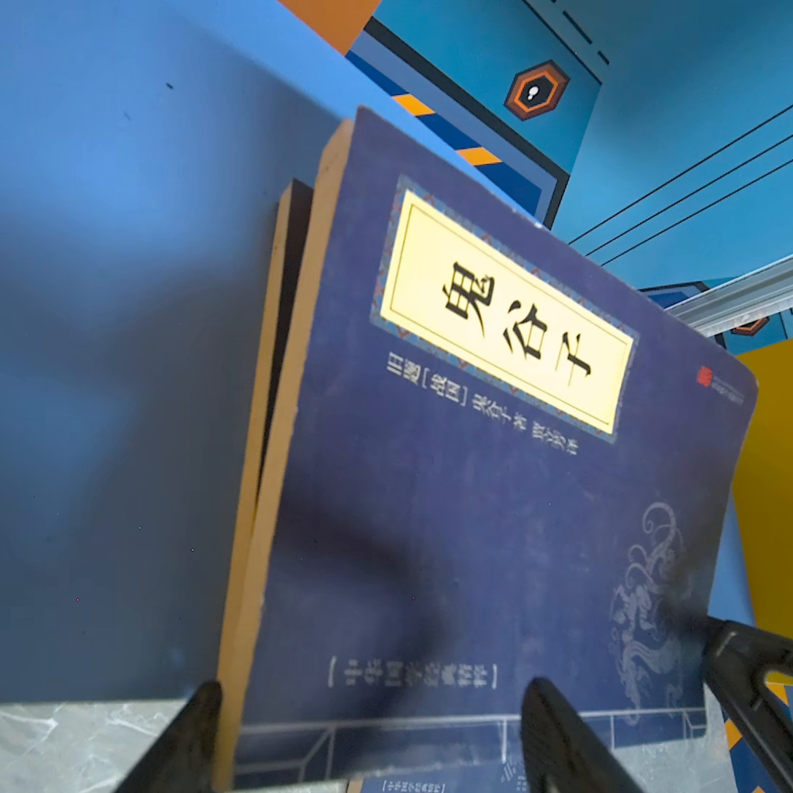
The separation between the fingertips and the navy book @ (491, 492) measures 5.4 cm.
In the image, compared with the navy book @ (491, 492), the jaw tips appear lower.
